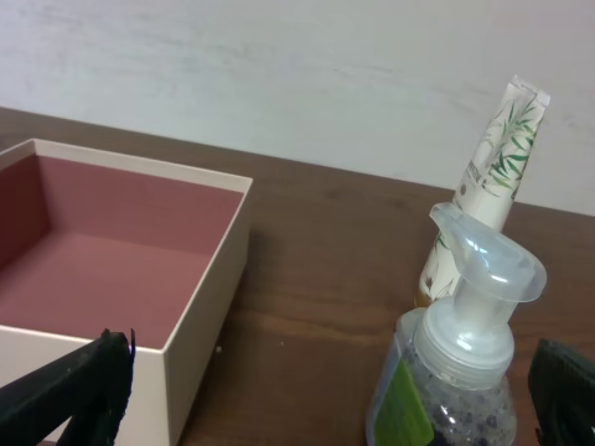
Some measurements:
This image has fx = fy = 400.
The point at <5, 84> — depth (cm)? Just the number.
62.0

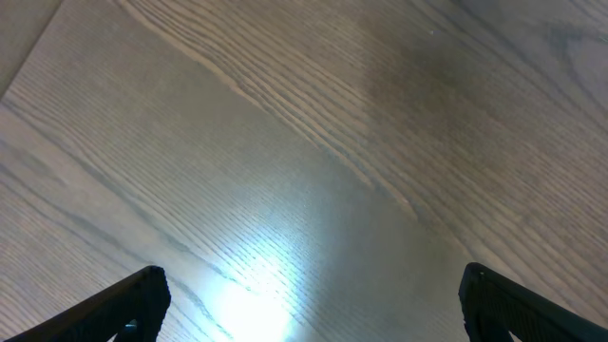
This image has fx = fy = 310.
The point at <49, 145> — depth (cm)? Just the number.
39.6

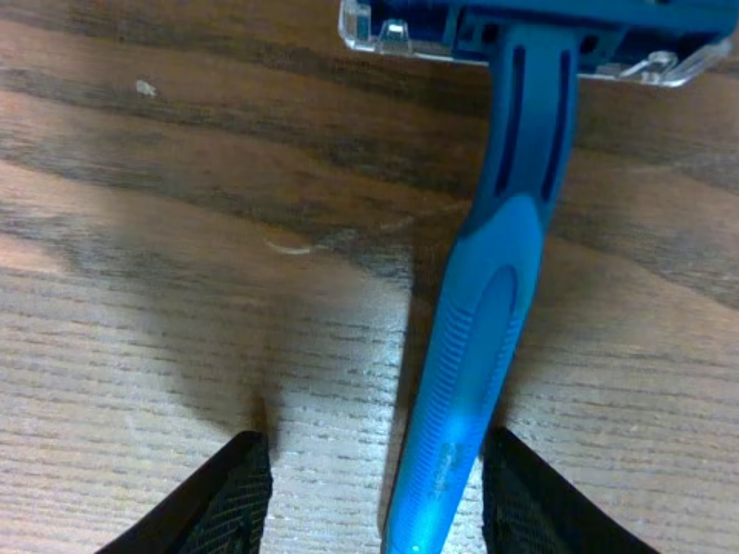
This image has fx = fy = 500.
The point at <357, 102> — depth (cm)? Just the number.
6.8

